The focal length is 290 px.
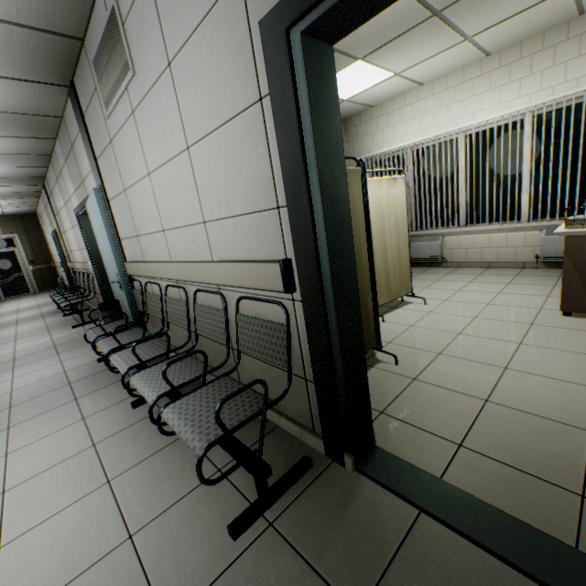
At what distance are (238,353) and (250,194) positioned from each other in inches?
40.8

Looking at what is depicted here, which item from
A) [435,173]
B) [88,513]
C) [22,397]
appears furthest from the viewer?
[435,173]

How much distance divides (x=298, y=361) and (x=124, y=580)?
1.22 metres

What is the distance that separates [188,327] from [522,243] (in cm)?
533

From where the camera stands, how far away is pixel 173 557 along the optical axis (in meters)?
1.33

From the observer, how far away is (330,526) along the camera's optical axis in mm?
1350

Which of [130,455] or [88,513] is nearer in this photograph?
[88,513]

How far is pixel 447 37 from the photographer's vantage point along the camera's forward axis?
371 centimetres

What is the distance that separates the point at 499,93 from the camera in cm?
452

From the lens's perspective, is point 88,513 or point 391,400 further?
point 391,400

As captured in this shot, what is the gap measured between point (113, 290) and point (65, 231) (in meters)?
4.49

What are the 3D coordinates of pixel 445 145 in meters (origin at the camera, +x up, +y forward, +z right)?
(2.72, 5.38, 2.80)

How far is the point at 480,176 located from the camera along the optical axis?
194 inches

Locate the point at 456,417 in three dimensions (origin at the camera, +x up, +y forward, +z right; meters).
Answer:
(-0.80, 1.88, 1.05)

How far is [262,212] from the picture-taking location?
1584 mm

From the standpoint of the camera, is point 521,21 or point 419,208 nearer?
point 521,21

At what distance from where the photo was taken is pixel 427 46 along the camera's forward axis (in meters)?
3.86

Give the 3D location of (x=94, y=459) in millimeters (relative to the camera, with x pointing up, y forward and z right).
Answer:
(-1153, 2033, -1376)

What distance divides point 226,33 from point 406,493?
2379 mm

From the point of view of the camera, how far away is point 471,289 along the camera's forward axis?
4.25 meters

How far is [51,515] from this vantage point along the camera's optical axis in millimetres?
1642

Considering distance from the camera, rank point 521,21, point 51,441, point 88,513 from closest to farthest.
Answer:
point 88,513 → point 51,441 → point 521,21

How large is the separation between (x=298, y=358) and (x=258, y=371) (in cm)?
52
